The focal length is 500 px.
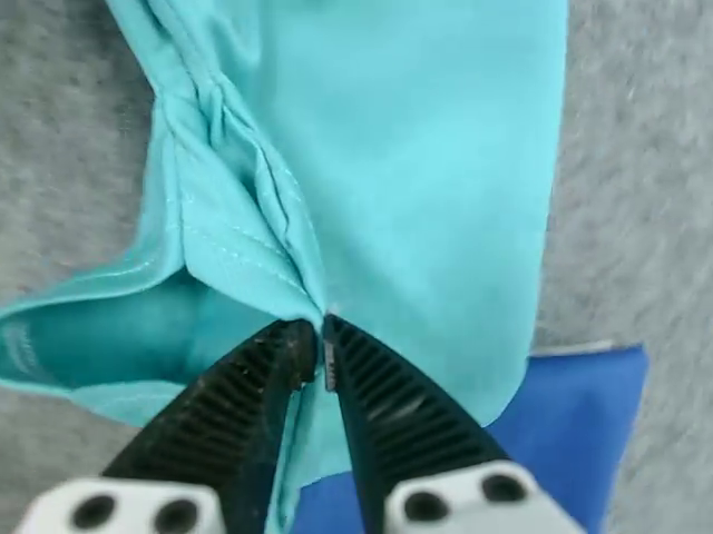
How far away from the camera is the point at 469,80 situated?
154mm

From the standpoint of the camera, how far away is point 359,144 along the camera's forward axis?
15.7 cm

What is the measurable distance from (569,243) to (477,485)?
0.146m

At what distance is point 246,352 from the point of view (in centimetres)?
11.5

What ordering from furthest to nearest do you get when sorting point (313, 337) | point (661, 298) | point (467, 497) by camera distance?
point (661, 298)
point (313, 337)
point (467, 497)

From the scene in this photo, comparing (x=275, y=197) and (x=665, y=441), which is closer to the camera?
(x=275, y=197)

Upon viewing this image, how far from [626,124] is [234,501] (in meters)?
0.177

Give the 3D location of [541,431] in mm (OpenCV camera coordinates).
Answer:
(78, 69, 207)

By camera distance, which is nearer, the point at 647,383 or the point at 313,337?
the point at 313,337

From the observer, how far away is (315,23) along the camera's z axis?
0.147 metres

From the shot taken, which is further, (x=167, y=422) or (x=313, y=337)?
(x=313, y=337)

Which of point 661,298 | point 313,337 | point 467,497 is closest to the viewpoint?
point 467,497

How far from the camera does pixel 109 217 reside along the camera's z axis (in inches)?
7.01

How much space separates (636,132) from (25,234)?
220 millimetres

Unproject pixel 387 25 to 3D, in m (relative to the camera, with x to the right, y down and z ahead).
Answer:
(0.011, -0.069, 0.148)

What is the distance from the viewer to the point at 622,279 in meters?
0.210

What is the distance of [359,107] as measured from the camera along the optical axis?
15.4cm

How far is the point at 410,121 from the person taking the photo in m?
0.156

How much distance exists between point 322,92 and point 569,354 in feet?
0.457

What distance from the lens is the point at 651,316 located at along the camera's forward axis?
0.722 ft

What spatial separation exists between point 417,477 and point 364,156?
102 millimetres

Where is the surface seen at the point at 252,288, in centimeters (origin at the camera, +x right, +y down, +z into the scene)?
(-2.6, 0.8, 13.6)

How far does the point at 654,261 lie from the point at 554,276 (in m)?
0.042
